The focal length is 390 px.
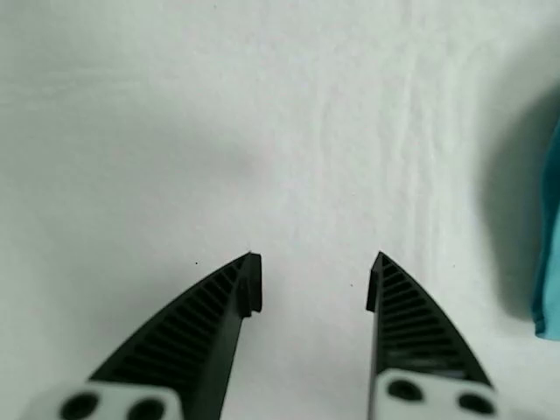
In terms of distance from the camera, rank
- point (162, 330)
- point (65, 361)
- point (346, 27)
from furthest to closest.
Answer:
1. point (65, 361)
2. point (346, 27)
3. point (162, 330)

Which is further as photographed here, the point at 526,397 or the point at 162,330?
the point at 526,397

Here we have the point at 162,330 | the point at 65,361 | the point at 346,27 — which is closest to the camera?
the point at 162,330

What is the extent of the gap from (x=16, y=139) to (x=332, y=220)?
0.17 metres

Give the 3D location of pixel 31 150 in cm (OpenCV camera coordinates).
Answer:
(-12.9, -3.1, 20.6)

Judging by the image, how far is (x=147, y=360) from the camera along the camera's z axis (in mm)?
86

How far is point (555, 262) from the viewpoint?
0.17 metres

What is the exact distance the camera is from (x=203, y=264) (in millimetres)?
207

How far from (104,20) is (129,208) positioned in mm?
89

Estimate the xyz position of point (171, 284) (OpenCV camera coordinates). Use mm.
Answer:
(-59, 40, 214)

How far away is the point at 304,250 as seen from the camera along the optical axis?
19.5cm

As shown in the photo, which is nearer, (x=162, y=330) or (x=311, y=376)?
(x=162, y=330)

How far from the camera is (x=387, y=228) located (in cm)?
18.4

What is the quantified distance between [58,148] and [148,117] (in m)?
0.05

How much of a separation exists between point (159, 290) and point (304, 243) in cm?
8.6

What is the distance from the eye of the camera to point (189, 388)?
0.08 m

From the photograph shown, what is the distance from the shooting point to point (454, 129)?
16.7cm

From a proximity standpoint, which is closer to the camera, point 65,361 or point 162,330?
point 162,330

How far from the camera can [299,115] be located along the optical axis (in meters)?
0.18

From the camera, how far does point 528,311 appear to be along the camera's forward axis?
0.18 metres

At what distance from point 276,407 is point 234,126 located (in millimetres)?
156

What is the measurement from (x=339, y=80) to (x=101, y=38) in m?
0.11

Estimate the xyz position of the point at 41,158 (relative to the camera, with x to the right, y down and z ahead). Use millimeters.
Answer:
(-124, -27, 207)
